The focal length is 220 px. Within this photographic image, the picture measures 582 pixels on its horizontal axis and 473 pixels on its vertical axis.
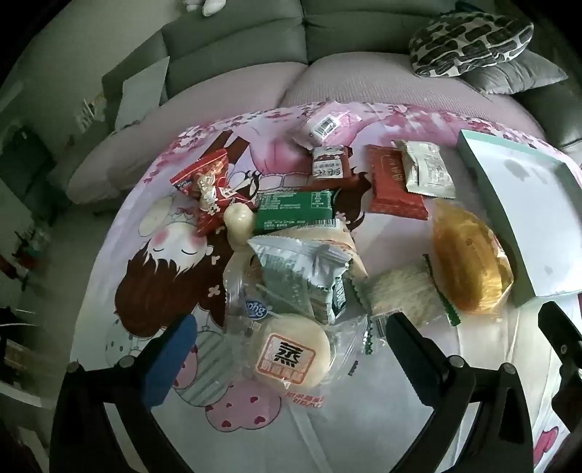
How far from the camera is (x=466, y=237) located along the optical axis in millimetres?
128

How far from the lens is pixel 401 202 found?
0.195m

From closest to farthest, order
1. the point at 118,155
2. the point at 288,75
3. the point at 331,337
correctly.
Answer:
the point at 331,337 < the point at 288,75 < the point at 118,155

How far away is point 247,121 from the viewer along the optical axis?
363 millimetres

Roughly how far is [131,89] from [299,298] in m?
1.467

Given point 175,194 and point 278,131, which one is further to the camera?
point 278,131

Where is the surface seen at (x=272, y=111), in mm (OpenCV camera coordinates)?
(-35, -269, 373)

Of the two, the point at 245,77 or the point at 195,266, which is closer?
the point at 195,266

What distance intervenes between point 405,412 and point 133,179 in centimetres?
96.5

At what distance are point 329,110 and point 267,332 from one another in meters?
0.281

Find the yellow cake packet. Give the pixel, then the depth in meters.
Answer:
[469,262], 0.123 meters

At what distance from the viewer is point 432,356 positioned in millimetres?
65

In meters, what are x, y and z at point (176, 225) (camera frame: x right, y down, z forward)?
(-0.141, -0.031, 0.252)

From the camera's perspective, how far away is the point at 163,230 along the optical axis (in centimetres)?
25.4

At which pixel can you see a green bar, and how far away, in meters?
(297, 211), 0.200 meters

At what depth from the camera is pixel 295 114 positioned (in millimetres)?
343

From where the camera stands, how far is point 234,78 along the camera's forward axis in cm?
63.2

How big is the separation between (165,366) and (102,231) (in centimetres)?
152.4

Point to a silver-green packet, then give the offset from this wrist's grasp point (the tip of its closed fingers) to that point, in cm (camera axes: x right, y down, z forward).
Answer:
(305, 280), offset (0.9, -1.7, -0.2)

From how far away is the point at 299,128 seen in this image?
10.35 inches
